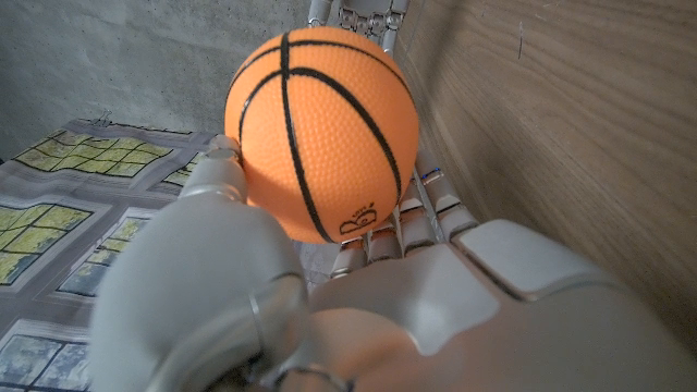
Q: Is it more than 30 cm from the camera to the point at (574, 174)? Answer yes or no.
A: no
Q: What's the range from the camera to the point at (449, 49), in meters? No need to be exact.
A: Somewhere near 0.37 m.
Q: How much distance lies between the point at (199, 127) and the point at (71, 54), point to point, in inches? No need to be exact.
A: Somewhere around 16 in.
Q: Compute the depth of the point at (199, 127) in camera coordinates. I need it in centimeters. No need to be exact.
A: Somewhere near 94 cm.
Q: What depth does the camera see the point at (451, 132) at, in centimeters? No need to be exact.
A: About 33 cm from the camera.
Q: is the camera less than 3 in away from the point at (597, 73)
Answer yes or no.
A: no
